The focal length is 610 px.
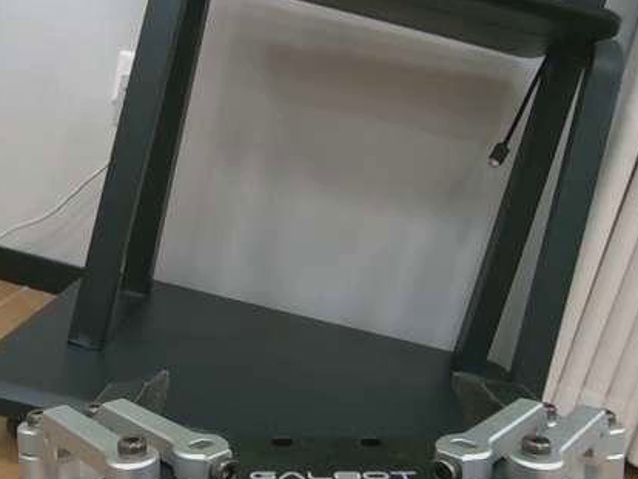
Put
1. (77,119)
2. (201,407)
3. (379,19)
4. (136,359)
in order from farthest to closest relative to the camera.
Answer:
(77,119) > (379,19) > (136,359) > (201,407)

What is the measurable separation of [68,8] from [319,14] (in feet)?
1.330

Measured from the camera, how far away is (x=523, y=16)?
2.280 ft

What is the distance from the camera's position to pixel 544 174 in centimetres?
87.0

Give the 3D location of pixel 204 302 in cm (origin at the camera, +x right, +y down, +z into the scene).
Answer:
(-18.4, 10.1, 94.9)

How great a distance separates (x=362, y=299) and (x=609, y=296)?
37.6 centimetres

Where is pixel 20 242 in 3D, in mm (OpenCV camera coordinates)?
(-526, 6, 1028)

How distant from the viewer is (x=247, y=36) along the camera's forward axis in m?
0.954

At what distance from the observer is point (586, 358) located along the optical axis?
0.893m

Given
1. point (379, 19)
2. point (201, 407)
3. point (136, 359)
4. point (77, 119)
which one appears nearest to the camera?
point (201, 407)

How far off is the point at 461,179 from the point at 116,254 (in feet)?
1.875

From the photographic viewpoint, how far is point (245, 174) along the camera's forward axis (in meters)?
1.000

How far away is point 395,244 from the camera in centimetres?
102.1

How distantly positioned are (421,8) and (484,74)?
23.3cm

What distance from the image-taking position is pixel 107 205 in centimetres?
68.8

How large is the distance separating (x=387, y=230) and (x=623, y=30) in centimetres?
46.9

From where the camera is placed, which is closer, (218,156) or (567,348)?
(567,348)

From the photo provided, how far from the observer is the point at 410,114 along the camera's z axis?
38.45 inches

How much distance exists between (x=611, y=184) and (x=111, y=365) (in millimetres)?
708

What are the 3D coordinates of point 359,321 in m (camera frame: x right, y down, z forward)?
(0.069, 0.142, 1.047)

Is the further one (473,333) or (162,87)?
(473,333)

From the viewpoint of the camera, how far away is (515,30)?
76.4 centimetres

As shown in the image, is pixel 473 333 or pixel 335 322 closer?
pixel 473 333
